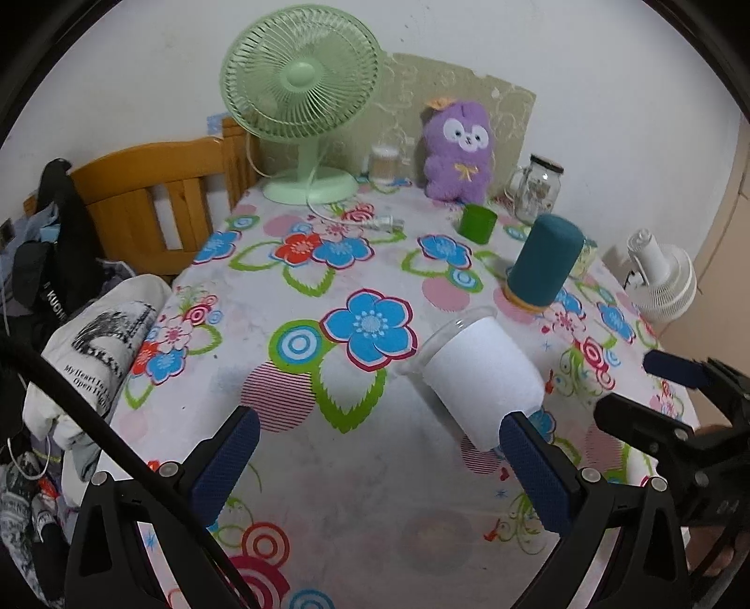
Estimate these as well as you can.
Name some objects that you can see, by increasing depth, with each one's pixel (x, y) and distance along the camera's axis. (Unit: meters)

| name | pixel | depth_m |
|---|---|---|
| white printed cloth | [359, 489] | 0.162 |
| white plastic cup | [481, 376] | 0.163 |
| dark teal cylinder | [553, 244] | 0.242 |
| green cap | [477, 222] | 0.375 |
| purple plush toy | [458, 137] | 0.426 |
| glass mason jar | [536, 194] | 0.451 |
| small clear jar | [384, 160] | 0.488 |

